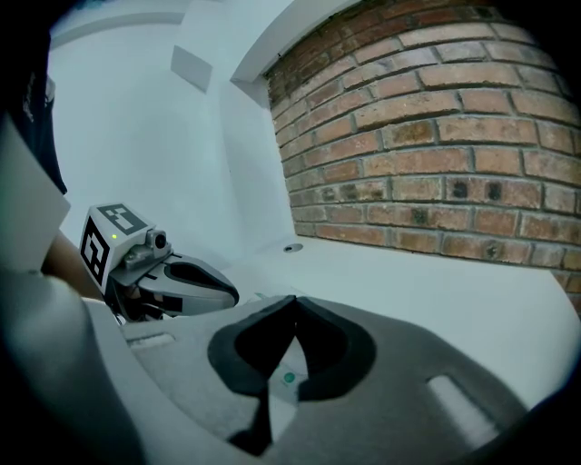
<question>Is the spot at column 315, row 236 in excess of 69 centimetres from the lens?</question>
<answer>No</answer>
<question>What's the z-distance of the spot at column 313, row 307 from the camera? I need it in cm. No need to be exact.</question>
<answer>8 centimetres</answer>
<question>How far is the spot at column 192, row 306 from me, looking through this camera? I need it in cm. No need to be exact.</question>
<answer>11 centimetres</answer>
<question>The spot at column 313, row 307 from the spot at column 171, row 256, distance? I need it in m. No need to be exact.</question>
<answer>0.19 metres</answer>
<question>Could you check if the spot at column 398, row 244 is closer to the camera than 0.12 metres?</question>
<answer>No</answer>
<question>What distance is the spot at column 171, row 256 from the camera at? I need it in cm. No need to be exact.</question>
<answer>15 centimetres</answer>
